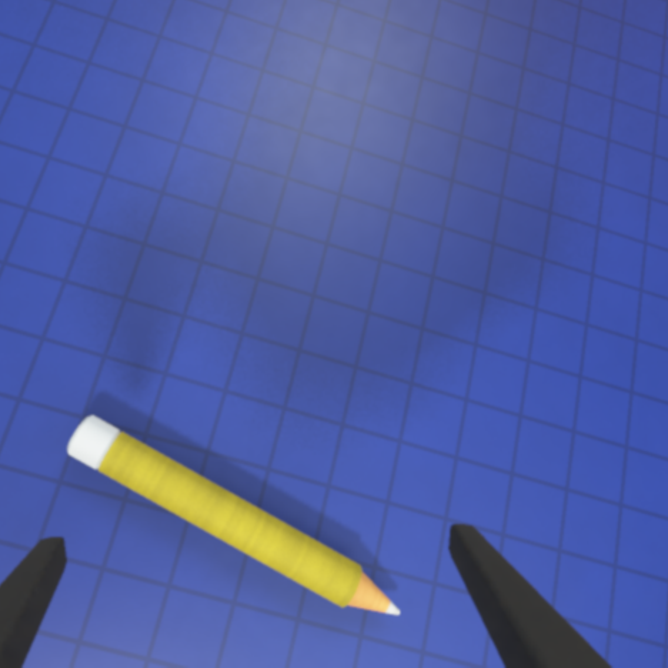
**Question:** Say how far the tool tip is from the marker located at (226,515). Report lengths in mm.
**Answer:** 43 mm.

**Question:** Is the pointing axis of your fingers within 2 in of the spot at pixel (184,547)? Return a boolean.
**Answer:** True

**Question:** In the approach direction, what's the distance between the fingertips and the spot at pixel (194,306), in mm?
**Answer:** 81 mm.

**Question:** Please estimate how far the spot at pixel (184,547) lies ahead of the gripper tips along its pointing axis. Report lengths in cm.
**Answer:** 4.3 cm.

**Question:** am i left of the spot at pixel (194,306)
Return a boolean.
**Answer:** False

